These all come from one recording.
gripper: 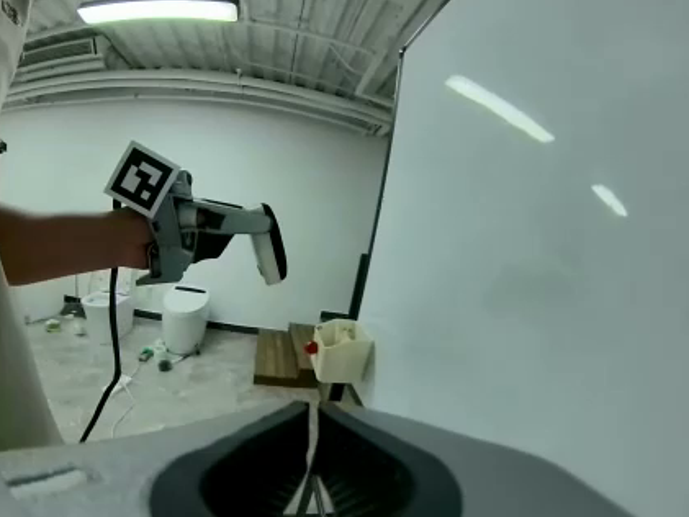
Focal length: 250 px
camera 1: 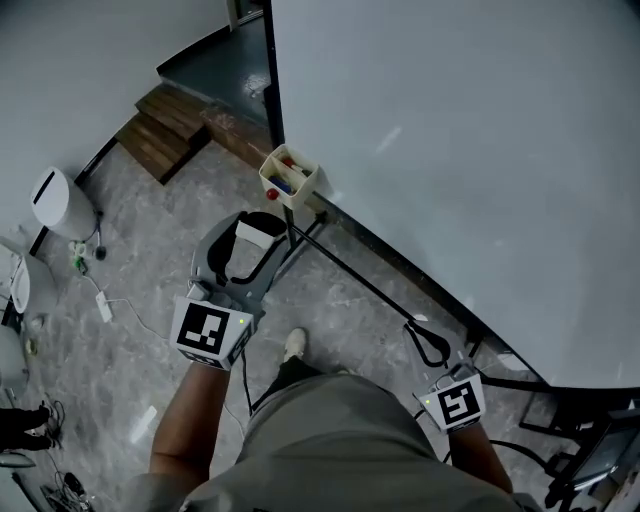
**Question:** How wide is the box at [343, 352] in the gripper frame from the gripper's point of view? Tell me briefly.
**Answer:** For the box at [343, 352] in the gripper frame, the width is 0.106 metres.

